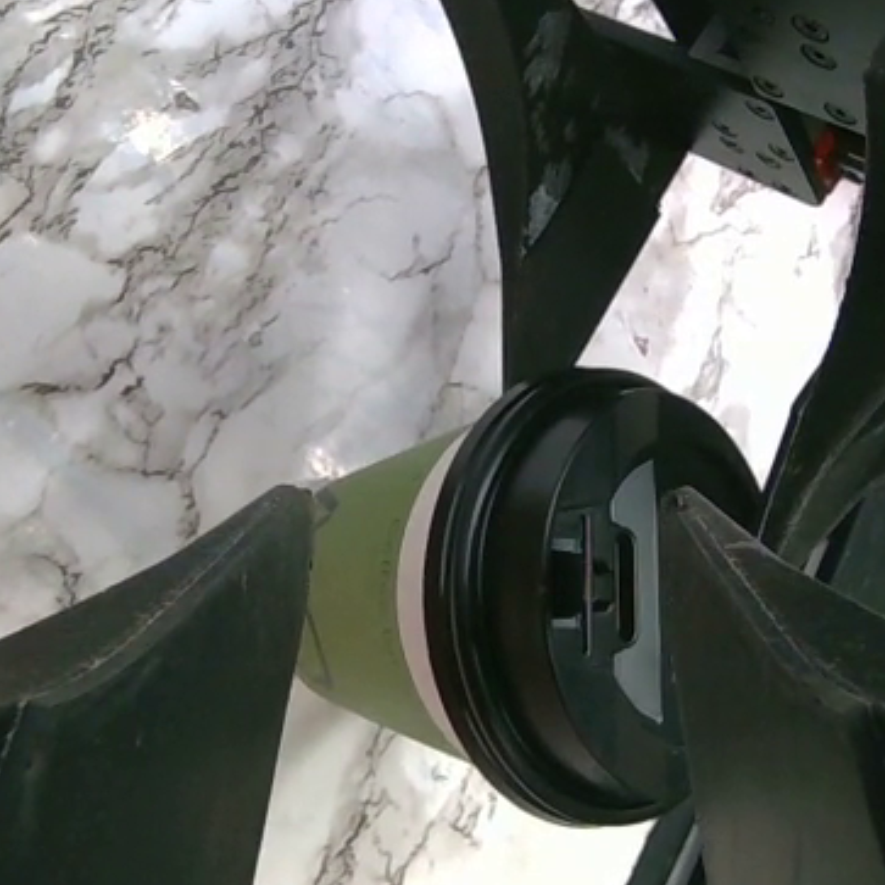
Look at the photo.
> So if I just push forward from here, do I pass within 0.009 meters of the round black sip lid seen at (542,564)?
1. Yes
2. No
2.
